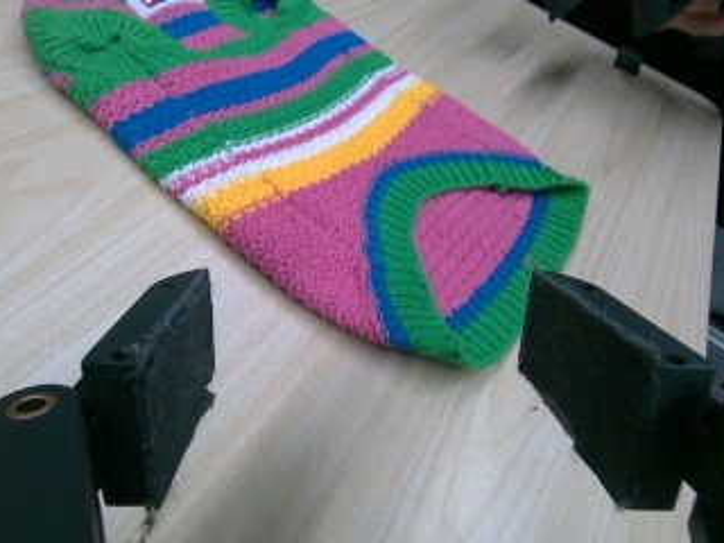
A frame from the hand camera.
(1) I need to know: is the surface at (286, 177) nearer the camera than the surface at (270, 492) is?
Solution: No
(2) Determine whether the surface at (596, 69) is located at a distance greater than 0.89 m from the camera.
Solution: No
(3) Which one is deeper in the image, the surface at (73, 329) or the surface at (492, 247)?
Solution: The surface at (492, 247)
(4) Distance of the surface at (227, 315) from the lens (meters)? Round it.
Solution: Around 0.16 m
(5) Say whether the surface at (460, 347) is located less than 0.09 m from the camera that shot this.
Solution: No
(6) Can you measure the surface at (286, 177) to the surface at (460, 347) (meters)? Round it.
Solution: Around 0.09 m
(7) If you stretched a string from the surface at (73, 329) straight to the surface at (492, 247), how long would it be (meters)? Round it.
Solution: Around 0.16 m
